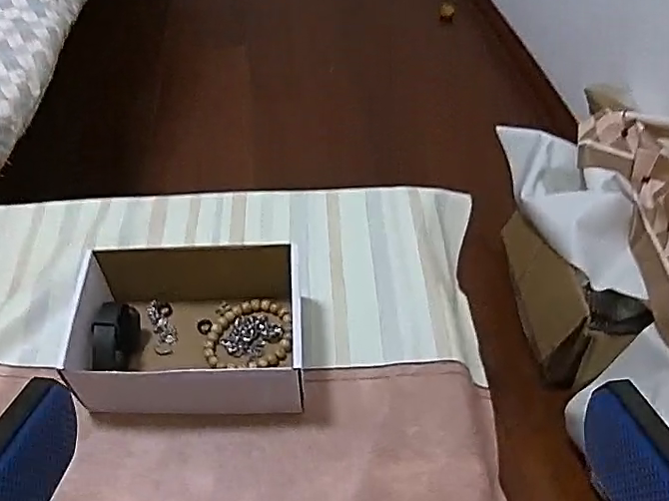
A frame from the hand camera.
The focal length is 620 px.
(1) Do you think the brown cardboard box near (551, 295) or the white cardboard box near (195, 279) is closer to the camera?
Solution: The white cardboard box
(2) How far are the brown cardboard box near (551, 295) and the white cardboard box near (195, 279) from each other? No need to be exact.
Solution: 597 millimetres
